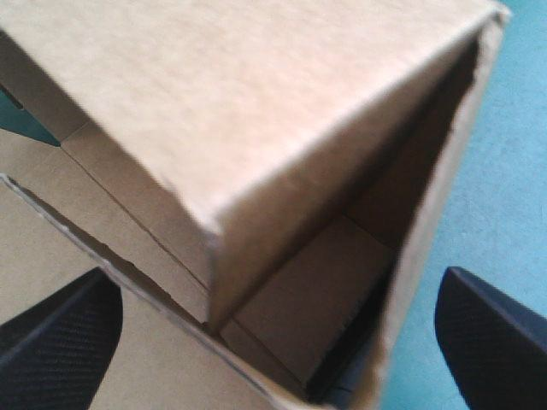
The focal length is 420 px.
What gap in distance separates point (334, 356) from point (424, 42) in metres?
0.194

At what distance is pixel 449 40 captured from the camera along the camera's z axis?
0.100 m

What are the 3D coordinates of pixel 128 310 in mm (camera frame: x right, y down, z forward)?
(-94, 81, 275)

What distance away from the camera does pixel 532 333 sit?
8.4 cm

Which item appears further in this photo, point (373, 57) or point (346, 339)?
point (346, 339)

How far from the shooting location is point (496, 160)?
0.280m

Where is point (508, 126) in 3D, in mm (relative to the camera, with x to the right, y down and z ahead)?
(159, -40, 289)

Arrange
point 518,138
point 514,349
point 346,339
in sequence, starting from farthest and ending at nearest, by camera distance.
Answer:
point 518,138 → point 346,339 → point 514,349

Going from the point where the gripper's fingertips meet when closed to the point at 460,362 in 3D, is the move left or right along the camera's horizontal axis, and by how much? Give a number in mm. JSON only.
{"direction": "right", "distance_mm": 46}

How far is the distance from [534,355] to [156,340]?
0.230 meters

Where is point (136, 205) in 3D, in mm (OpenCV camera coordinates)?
(-100, 15, 309)

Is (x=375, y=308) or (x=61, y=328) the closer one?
(x=61, y=328)

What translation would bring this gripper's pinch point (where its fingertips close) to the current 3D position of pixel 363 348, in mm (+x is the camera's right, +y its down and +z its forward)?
(50, 60, 118)

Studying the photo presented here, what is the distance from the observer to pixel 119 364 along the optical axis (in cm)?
26.1

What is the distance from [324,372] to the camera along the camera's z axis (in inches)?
9.39

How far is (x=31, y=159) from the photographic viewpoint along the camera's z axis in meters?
0.347

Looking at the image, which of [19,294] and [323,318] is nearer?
[323,318]

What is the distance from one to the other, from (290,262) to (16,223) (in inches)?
8.37

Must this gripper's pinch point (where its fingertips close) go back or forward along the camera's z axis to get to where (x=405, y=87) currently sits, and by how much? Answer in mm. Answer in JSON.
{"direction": "back", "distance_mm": 22}

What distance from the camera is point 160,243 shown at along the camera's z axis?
0.961 feet

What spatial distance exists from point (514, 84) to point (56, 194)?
34.6cm

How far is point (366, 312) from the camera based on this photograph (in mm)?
249

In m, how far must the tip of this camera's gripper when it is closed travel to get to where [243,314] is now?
0.147

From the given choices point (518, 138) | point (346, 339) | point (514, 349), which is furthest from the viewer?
point (518, 138)

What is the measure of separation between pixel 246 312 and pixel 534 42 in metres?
0.285

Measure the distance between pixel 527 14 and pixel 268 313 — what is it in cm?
29.7

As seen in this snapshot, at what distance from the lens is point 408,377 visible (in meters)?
0.232
